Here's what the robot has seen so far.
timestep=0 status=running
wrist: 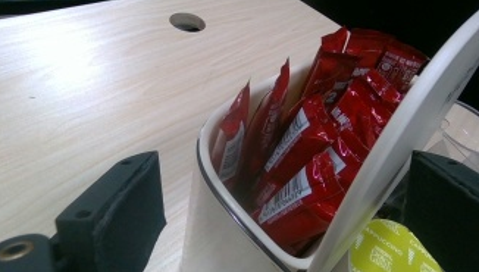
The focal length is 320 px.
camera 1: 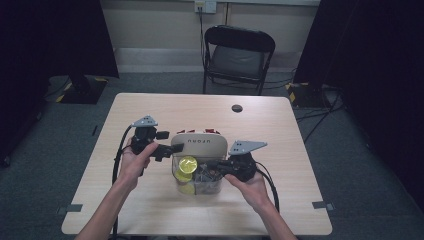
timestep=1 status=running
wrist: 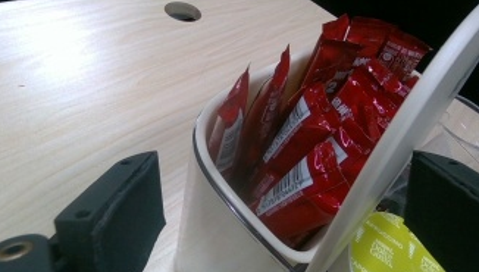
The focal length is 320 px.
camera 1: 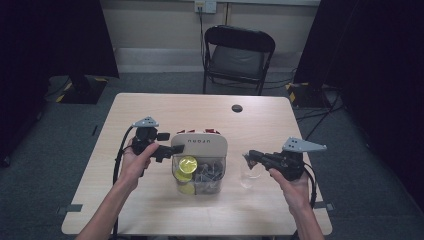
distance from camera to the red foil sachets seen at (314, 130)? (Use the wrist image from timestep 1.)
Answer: 125 mm
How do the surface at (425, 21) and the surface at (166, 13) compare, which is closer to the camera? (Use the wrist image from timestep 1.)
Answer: the surface at (166, 13)
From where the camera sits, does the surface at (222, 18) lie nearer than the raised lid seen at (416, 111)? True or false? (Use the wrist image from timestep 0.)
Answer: false
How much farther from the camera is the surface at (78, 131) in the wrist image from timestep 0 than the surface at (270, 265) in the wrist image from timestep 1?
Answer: 177 mm
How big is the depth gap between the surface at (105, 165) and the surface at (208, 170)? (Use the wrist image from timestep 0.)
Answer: 146 mm
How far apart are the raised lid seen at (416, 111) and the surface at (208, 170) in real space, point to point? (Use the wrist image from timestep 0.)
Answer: 77 mm
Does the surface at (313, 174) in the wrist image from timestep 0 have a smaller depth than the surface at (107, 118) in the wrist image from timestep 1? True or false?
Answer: true
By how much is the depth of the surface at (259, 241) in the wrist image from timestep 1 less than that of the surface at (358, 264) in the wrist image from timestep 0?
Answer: 24 mm
